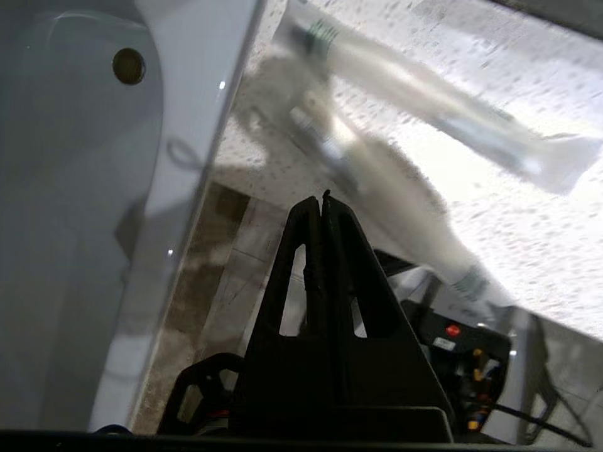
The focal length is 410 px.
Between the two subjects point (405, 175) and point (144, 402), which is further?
point (144, 402)

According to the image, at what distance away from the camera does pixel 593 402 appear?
46.47 inches

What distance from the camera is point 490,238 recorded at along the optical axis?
0.923 feet

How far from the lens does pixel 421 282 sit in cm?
93.3

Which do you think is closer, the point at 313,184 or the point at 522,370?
the point at 313,184

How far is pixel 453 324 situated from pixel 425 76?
807 millimetres

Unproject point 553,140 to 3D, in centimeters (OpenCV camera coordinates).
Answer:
(15.2, -5.2, 25.0)

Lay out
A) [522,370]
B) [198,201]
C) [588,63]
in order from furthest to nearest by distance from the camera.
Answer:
1. [522,370]
2. [198,201]
3. [588,63]

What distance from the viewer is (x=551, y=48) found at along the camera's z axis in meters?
0.252

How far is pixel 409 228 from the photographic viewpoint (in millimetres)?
279

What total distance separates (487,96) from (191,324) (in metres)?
0.523

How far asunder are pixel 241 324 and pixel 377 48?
1112mm

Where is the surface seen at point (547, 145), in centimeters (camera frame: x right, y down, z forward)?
(14.8, -4.8, 25.0)

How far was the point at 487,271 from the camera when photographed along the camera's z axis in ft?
0.937

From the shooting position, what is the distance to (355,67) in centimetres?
26.5

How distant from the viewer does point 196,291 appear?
61.6 cm

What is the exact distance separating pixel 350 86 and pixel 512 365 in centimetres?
92.2

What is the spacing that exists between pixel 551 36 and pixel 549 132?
56 millimetres

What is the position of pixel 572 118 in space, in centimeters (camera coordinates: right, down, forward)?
(16.8, -6.7, 25.8)

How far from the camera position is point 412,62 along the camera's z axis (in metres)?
0.262

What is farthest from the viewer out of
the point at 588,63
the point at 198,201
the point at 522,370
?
the point at 522,370

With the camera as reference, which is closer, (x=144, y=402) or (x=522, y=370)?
(x=144, y=402)

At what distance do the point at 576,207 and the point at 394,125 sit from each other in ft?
0.422
